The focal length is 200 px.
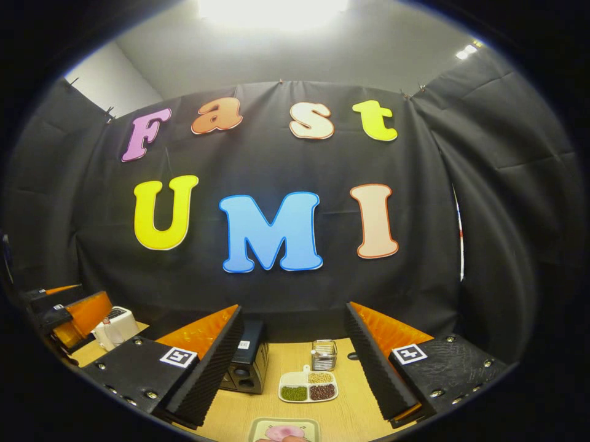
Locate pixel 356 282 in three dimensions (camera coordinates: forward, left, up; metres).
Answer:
(0.651, -0.221, -0.248)

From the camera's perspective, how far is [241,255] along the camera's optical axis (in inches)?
25.16

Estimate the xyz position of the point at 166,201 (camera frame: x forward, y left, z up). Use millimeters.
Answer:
(637, 492, 90)

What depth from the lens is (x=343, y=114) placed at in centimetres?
73.0

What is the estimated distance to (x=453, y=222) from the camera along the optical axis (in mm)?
638

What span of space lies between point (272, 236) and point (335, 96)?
0.788 m

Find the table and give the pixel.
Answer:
(348, 414)

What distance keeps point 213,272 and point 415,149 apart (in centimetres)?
100.9

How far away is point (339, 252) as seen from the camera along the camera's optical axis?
661mm

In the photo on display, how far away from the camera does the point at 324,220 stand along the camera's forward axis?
2.196ft

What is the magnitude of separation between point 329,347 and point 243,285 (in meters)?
0.381

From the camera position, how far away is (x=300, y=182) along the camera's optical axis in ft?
2.227

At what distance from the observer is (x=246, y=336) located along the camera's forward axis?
41.8 cm

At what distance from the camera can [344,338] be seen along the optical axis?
0.627 metres

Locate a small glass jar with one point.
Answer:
[324,355]

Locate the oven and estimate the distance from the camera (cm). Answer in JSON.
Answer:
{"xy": [248, 366], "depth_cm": 30.0}

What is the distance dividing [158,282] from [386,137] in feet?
3.824

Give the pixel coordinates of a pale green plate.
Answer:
(258, 426)
